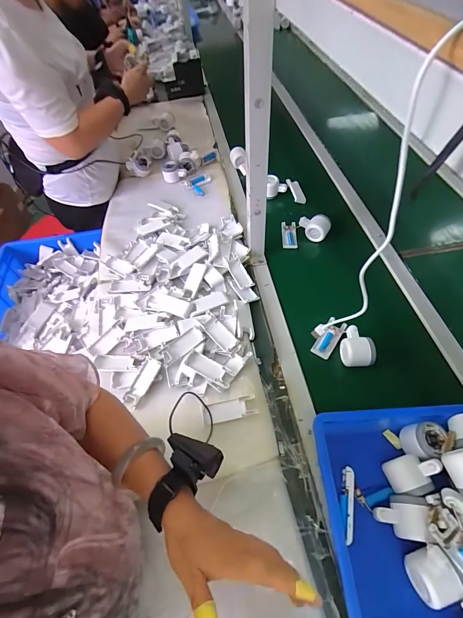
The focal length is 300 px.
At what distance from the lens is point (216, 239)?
0.788 meters

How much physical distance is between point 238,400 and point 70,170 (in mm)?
793

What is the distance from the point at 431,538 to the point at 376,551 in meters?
0.081

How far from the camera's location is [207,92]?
51.70 inches

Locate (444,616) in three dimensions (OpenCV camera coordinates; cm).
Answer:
(27.6, 39.8, 38.8)

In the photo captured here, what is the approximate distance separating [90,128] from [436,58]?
806mm

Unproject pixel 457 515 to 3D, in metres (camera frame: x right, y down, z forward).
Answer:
(0.314, 0.288, 0.416)

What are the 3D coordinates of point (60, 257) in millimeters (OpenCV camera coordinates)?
(-516, -154, 902)

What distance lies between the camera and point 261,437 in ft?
1.790

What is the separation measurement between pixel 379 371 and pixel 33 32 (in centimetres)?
111.2

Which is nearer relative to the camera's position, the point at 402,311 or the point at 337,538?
the point at 337,538

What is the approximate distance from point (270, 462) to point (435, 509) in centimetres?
24.4

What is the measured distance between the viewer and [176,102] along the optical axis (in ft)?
4.333

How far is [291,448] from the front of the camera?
1.765ft

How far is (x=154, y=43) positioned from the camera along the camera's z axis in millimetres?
1504

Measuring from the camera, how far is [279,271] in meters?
0.908

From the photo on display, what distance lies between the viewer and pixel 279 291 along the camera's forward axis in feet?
3.021

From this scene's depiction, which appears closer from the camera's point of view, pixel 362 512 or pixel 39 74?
pixel 362 512

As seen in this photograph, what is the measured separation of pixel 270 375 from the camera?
2.030 feet

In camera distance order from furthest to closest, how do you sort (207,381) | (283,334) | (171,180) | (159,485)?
(171,180) > (283,334) > (207,381) > (159,485)

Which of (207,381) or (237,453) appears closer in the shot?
(237,453)

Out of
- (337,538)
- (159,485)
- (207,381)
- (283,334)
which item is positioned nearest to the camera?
(159,485)

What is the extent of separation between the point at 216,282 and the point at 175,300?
0.113 metres
